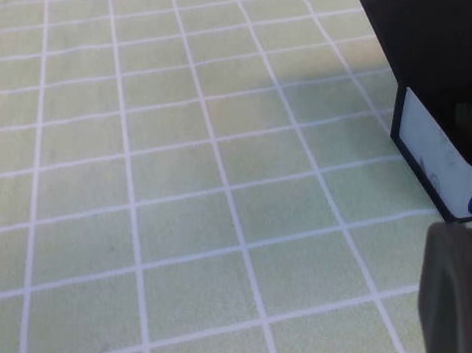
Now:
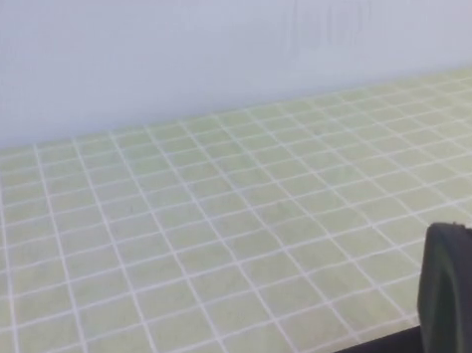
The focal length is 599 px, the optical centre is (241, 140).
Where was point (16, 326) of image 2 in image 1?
[117, 44]
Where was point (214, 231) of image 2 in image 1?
out of view
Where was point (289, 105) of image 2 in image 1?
out of view
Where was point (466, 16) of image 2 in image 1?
out of view
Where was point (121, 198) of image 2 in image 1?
out of view
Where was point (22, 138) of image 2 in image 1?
out of view
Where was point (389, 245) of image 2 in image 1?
out of view
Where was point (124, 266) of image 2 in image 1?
[240, 1]
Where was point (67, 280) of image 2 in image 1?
[173, 9]
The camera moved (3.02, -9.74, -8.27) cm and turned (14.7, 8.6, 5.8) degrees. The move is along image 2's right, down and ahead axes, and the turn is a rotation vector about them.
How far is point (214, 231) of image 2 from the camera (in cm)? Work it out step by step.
Match in image 1: out of view, so can't triangulate
Estimated depth ≈ 58.8 cm
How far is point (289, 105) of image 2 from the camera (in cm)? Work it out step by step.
Match in image 1: out of view, so can't triangulate
Estimated depth ≈ 85.5 cm
